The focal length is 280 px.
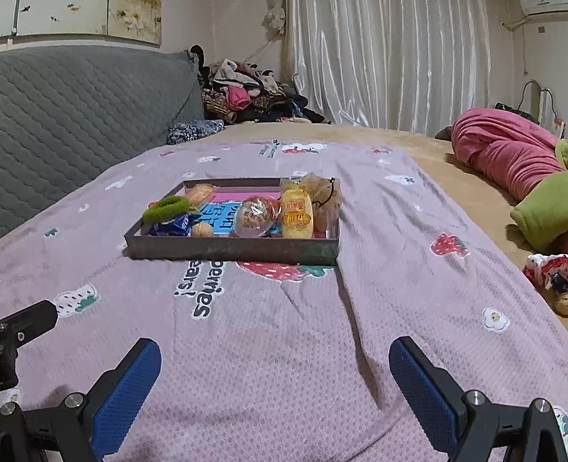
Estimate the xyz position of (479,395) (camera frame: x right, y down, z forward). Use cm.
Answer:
(6.1, 4.9, 5.8)

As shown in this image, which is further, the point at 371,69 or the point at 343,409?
the point at 371,69

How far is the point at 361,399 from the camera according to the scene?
165mm

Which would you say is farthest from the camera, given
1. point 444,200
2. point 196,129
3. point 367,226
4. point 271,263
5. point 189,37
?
point 189,37

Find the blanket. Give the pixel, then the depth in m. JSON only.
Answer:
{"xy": [352, 305], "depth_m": 0.250}

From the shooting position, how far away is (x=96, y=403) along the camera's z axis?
0.06 metres

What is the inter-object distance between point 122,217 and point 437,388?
21.57 inches

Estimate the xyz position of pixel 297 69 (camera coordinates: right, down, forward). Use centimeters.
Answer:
(13.5, -154.0, 230.9)

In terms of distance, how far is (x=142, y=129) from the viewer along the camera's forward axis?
108.7cm

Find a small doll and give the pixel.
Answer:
(556, 278)

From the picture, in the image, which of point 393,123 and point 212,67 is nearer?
point 212,67

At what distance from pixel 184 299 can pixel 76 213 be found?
436mm

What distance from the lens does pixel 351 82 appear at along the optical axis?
2.27m

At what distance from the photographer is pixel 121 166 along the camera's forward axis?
0.79 meters

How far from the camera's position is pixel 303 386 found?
0.18 metres

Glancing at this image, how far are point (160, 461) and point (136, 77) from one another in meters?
1.42

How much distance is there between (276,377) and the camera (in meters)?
0.18

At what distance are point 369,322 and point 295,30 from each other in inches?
109.04

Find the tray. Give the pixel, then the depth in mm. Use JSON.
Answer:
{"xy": [234, 249], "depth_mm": 344}

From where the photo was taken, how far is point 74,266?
32.4cm
